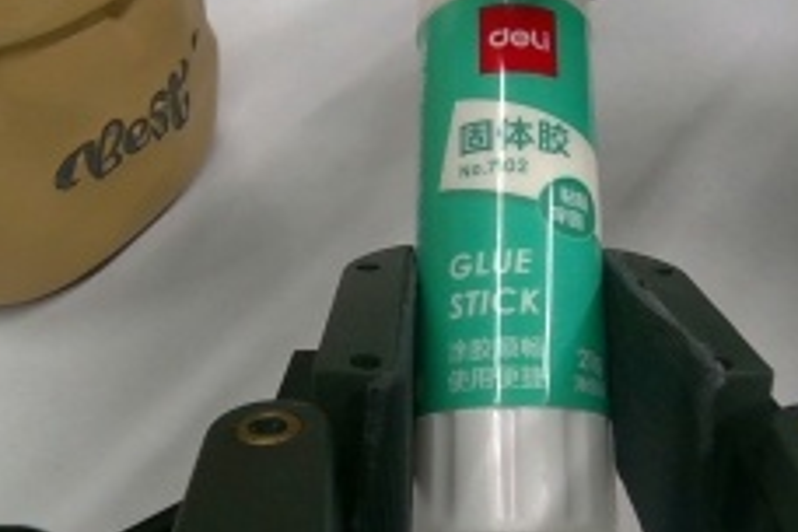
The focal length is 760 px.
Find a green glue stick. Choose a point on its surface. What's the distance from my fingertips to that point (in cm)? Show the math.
Where the fingertips would meet: at (519, 358), depth ~ 11.4 cm
Green glue stick: at (512, 460), depth ~ 8.1 cm
Ahead = object depth - fingertip depth = 8.1 - 11.4 = -3.3 cm
Right of the fingertips ~ -0.3 cm
Down from the fingertips ~ 0.9 cm
Distance = sqrt(ahead**2 + right**2 + down**2) = sqrt((-3.3)**2 + (-0.3)**2 + 0.9**2) = 3.4 cm
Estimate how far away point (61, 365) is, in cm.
14.7
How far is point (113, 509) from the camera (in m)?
0.136
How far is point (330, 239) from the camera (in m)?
0.176
